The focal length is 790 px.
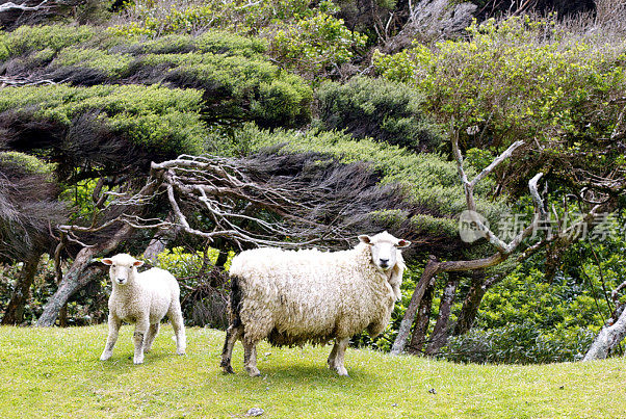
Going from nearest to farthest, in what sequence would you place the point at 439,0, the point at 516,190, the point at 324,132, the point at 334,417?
the point at 334,417
the point at 324,132
the point at 516,190
the point at 439,0

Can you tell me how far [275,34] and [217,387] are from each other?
1687cm

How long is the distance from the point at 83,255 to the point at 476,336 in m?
8.34

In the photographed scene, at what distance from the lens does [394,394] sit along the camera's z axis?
990 cm

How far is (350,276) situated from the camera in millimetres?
10413

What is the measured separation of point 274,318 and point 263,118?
1031 cm

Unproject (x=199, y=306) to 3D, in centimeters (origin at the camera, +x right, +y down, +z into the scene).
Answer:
(-233, 198, 1604)

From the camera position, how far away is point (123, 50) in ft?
66.7

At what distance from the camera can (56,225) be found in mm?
14594

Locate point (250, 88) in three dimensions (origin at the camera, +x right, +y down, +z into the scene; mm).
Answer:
(-1533, -2933, 19185)

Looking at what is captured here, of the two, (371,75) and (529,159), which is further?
(371,75)

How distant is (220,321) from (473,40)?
1211cm

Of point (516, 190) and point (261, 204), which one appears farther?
point (516, 190)

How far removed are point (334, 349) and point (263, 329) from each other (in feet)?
4.31

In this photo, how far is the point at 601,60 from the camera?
2187cm

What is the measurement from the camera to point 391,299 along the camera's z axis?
1057 cm

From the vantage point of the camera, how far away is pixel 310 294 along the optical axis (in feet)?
33.1

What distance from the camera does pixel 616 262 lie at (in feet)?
70.4

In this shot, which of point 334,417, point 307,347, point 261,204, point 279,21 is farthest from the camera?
point 279,21

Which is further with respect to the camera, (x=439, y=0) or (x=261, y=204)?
(x=439, y=0)

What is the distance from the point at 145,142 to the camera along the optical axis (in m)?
15.9

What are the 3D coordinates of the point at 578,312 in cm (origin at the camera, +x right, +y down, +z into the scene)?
(627, 244, 1893)

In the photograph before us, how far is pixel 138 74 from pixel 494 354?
10.5 meters
